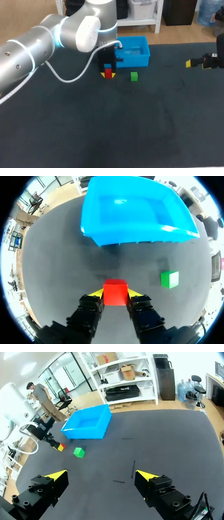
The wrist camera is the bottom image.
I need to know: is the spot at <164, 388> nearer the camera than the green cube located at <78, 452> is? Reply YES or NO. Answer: NO.
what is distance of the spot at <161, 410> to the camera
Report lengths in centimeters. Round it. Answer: Roughly 40 cm.
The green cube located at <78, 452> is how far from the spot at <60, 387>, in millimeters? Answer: Roughly 4536 mm.
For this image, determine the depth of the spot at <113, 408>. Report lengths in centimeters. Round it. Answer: Roughly 192 cm.
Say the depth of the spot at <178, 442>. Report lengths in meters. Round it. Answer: Roughly 0.26 m.
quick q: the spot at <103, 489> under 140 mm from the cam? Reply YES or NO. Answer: NO.
